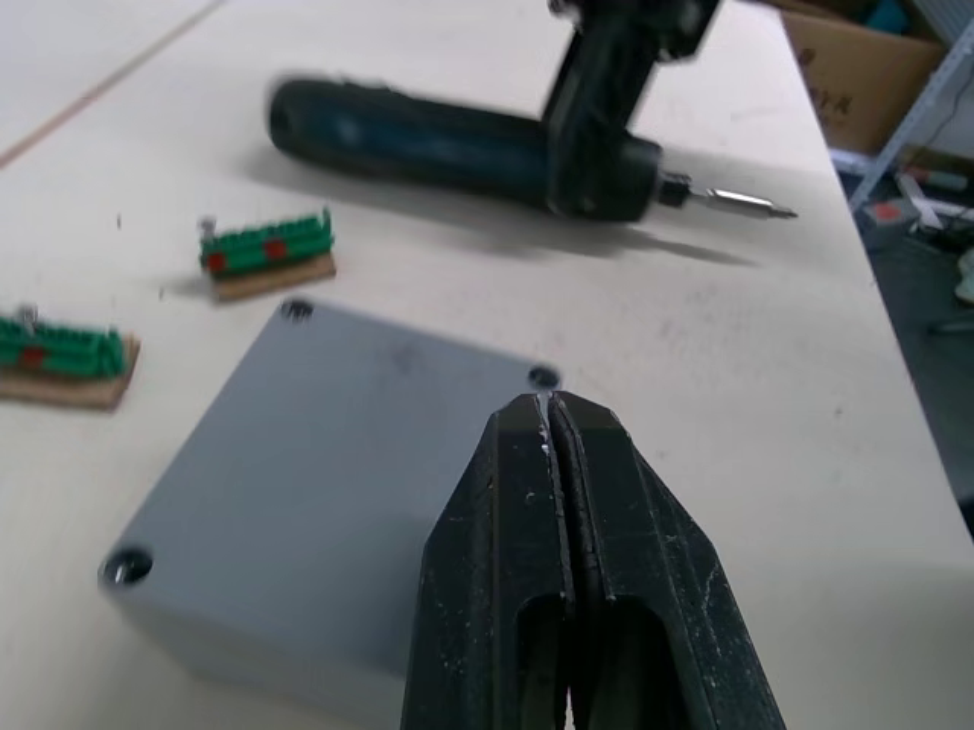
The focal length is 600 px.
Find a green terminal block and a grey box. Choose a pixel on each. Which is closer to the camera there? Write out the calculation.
Green terminal block: at (251, 250), depth ≈ 21.7 cm
Grey box: at (265, 561), depth ≈ 10.7 cm
Depths: 10.7 < 21.7
Answer: grey box
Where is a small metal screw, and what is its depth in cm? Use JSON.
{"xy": [296, 311], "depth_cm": 14.9}
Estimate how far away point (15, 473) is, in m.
0.169
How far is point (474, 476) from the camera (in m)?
0.073
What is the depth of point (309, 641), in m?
0.100
